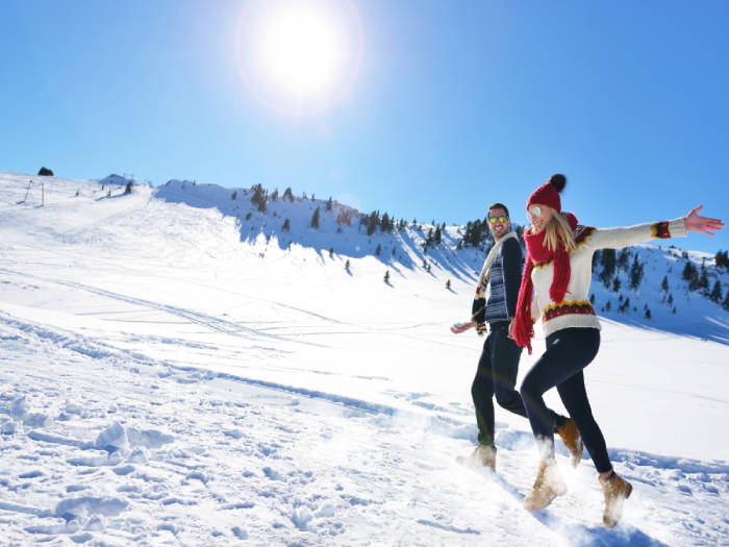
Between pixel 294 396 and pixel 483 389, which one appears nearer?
pixel 483 389

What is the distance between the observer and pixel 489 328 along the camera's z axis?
295cm

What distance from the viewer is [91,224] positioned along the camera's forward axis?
2892cm

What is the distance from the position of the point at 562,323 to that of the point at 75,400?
12.5 feet

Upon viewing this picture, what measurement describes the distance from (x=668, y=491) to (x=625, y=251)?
96849 mm

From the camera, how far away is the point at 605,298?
55719 millimetres

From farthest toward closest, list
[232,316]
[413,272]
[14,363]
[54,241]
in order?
[413,272] → [54,241] → [232,316] → [14,363]

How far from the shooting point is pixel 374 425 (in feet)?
10.7

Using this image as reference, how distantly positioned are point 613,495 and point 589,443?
288mm

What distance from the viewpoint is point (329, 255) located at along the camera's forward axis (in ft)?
130

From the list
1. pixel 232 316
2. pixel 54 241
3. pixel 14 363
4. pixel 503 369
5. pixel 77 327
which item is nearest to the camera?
pixel 503 369

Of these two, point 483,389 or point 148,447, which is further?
point 483,389

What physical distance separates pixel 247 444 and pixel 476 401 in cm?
185

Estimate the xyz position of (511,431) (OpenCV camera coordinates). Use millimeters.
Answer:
(1401, 1505, 3291)

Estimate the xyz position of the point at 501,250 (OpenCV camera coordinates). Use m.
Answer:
(1.16, -0.19, 2.92)

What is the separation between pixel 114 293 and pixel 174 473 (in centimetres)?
1133

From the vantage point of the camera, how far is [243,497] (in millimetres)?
1911

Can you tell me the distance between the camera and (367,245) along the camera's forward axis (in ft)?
164

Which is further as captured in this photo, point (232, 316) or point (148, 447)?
point (232, 316)

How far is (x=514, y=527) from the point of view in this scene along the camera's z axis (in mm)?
1932

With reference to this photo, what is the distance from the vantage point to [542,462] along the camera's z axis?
221 centimetres

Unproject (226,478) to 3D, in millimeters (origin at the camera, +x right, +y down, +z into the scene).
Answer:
(-830, 1234, 2082)

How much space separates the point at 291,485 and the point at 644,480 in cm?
263
